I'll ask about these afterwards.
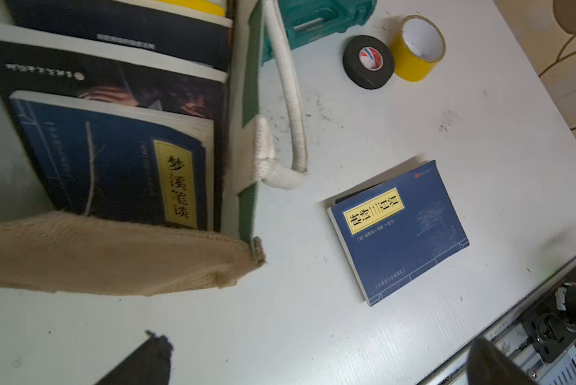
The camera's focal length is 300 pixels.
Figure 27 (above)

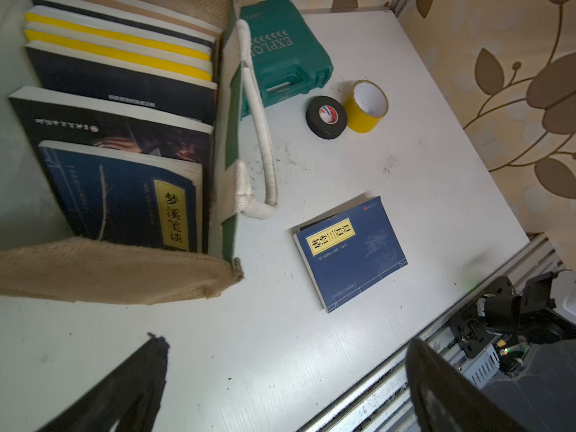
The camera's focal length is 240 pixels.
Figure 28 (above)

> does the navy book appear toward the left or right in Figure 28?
Left
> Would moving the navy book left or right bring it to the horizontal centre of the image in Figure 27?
Right
